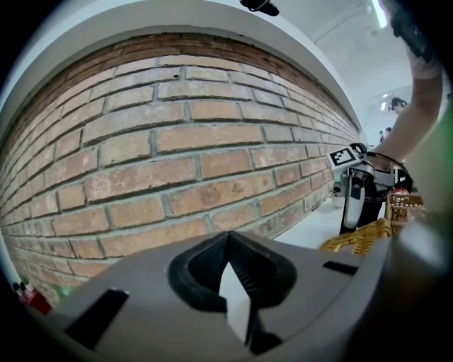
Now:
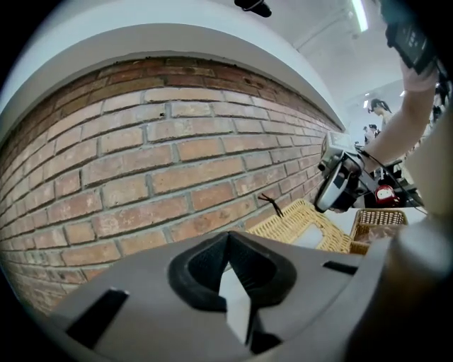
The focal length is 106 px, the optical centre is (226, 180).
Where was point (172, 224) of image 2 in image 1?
[173, 191]
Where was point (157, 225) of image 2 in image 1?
[155, 191]
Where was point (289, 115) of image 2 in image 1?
[309, 99]
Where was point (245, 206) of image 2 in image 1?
[263, 182]
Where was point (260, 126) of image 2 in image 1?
[280, 101]
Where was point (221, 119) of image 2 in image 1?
[239, 86]
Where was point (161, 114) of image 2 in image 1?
[175, 76]
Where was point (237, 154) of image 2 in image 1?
[256, 122]
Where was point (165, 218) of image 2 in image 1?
[166, 183]
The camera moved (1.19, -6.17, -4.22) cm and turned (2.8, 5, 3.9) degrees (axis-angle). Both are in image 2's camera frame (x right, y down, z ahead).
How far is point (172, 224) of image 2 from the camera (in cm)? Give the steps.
In image 1: (173, 191)
Lens distortion: too large to triangulate
Depth by eye ~ 20.9 cm
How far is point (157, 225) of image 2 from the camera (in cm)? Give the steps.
In image 1: (155, 191)
Lens distortion: too large to triangulate
Depth by eye ~ 19.5 cm
